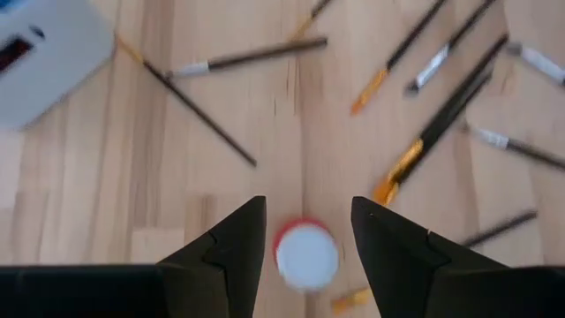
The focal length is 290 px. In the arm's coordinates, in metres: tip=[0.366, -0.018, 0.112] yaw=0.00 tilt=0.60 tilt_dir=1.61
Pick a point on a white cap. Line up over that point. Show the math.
White cap: pixel (307, 255)
Where the gripper would land: (302, 222)
Offset right in the picture ≈ -0.001 m
Offset up in the picture ≈ -0.018 m
Picture right, in the arm's axes = (cos(yaw), sin(yaw)) = (cos(0.00), sin(0.00)) = (1.000, 0.000)
Picture up, in the arm's axes = (-sin(yaw), cos(yaw)) = (0.000, 1.000)
Move = offset right × picture right + offset up × picture up = -0.001 × (1.000, 0.000) + (-0.018) × (0.000, 1.000) = (-0.001, -0.018) m
Goal = tip + move = (0.366, -0.018) + (-0.001, -0.018) = (0.365, -0.036) m
Length of the move = √((-0.001)² + (-0.018)²) = 0.018 m
Lined up already (within 0.02 m)? 0.018 < 0.02, so yes
